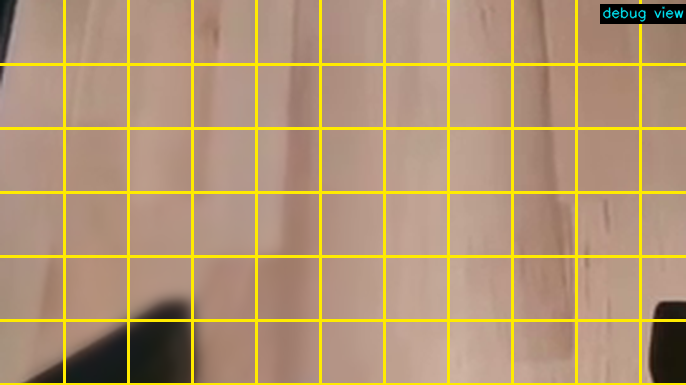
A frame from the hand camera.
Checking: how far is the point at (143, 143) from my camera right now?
~18.4 inches.
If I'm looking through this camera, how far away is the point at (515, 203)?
~15.4 inches.
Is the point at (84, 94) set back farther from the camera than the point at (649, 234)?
Yes.
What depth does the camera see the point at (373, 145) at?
~16.7 inches.
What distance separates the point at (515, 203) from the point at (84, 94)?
~10.5 inches.
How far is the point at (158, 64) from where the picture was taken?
~19.2 inches.
